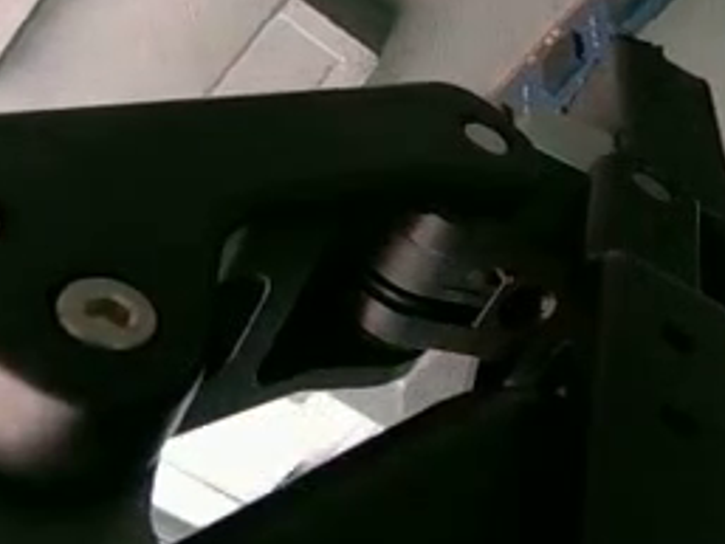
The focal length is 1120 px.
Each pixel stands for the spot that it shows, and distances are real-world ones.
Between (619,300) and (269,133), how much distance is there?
0.122 feet

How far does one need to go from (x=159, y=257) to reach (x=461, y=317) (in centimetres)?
4.0

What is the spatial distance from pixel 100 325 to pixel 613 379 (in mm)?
38

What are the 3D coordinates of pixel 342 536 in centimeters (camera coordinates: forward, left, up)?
(7.5, 0.1, -1.7)

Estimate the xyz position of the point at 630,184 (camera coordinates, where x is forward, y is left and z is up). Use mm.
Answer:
(118, -29, 9)

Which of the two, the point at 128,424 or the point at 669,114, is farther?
the point at 669,114

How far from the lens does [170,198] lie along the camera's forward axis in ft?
0.316

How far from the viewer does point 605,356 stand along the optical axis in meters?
0.088

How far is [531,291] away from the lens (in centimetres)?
11.7

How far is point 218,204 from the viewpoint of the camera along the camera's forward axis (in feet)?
0.320

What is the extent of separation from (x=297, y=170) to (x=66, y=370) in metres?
0.033

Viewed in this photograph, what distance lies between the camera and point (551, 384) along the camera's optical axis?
0.094 metres

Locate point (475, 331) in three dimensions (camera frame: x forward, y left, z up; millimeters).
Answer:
(121, -12, -6)

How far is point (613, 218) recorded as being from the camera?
111 millimetres

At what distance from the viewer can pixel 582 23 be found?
174 mm

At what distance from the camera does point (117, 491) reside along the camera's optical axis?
0.274ft

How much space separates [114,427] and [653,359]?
0.041 metres

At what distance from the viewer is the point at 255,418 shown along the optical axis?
0.837ft

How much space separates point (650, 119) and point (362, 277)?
1.78 inches
